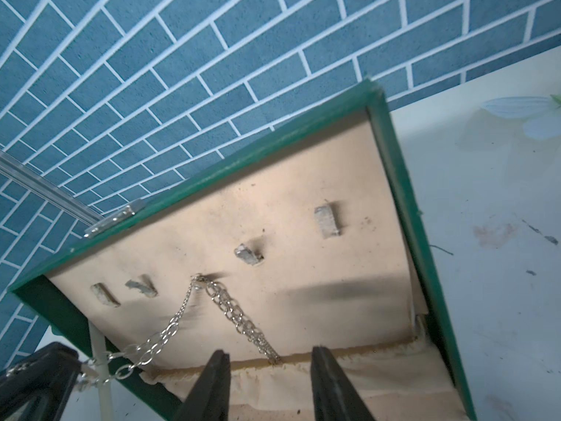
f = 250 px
What is the distance between the camera and point (216, 63)?

Its depth is about 37.0cm.

What is the Euclidean distance between point (216, 63) and point (361, 200)?

35.9cm

closer one? point (361, 110) / point (208, 223)

The closer one is point (361, 110).

